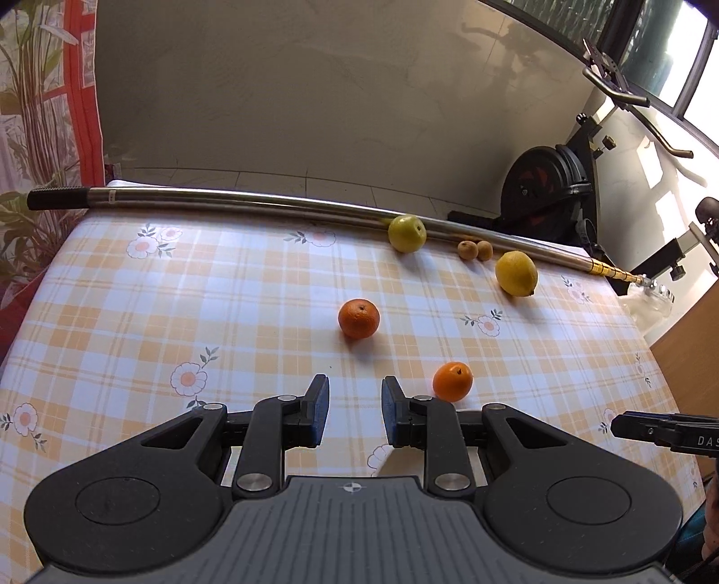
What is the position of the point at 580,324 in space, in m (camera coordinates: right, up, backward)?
(0.346, -0.030, -0.427)

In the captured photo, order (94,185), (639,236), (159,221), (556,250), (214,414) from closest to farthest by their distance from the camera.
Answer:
1. (214,414)
2. (159,221)
3. (556,250)
4. (94,185)
5. (639,236)

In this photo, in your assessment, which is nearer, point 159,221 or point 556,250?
point 159,221

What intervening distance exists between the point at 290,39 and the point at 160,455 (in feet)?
4.378

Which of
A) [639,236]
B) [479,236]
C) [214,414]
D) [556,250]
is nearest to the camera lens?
[214,414]

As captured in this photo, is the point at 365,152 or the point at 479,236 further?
the point at 365,152

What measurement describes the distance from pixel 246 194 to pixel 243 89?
3.317 ft

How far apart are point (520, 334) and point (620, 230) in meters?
1.151

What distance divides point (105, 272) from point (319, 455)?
283 millimetres

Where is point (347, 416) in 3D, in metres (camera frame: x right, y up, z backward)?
(-0.005, -0.091, -0.263)

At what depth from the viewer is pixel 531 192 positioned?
47.34 inches

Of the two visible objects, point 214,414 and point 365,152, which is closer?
point 214,414

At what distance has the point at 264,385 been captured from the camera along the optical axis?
0.262 metres

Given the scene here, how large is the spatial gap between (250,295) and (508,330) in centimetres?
29.6

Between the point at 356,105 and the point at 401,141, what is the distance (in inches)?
10.06

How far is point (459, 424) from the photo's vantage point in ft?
0.298

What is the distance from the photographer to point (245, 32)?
0.873 m

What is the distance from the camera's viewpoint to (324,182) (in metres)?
1.416

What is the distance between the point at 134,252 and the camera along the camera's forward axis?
312 millimetres

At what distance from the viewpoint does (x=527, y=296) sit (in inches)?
15.76

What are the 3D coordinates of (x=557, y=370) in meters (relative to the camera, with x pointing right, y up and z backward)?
(0.251, -0.082, -0.353)

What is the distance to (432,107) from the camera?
3.913 ft

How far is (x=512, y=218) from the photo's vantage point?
1312 millimetres
